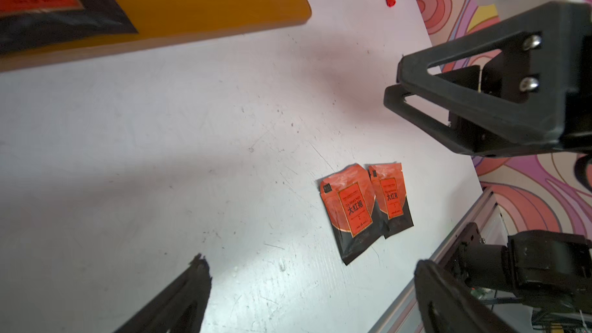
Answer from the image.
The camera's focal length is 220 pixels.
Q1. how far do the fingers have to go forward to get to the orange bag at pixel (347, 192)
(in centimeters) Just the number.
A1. 14.3

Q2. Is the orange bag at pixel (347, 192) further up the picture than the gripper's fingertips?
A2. yes

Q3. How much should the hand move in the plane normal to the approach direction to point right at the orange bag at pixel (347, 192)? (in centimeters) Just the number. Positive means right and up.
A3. +4.0, -6.8

